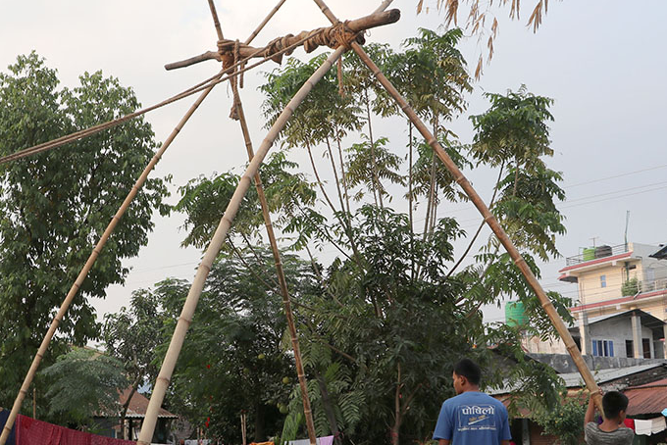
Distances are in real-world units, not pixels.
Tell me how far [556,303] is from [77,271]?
8551 mm

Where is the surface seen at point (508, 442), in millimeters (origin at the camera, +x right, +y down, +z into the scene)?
(1037, 1314, 5301)

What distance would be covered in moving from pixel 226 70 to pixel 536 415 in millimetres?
10732

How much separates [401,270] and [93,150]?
7.17 m

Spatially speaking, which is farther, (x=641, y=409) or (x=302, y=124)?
(x=641, y=409)

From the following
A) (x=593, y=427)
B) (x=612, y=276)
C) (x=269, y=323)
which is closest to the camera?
(x=593, y=427)

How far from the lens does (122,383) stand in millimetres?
17249

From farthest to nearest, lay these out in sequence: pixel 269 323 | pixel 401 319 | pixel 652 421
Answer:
pixel 652 421
pixel 269 323
pixel 401 319

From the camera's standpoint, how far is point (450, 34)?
1365 cm

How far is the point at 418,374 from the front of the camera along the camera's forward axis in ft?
39.1

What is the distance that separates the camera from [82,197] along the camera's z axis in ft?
54.8

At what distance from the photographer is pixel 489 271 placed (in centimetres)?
1228

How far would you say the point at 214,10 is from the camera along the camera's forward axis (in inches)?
288

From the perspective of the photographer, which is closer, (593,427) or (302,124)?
(593,427)

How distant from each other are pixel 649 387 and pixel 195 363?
14.3m

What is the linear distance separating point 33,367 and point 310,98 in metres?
6.73

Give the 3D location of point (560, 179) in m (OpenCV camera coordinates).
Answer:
(3.45, -0.65, 13.80)

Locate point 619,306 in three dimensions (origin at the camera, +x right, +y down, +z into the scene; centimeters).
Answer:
(1596, 474, 5078)

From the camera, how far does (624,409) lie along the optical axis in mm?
5971

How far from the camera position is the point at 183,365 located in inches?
608

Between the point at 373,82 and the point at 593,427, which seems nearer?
the point at 593,427

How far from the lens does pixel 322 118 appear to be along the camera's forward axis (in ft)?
44.6

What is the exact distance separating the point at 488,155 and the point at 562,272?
1700 inches
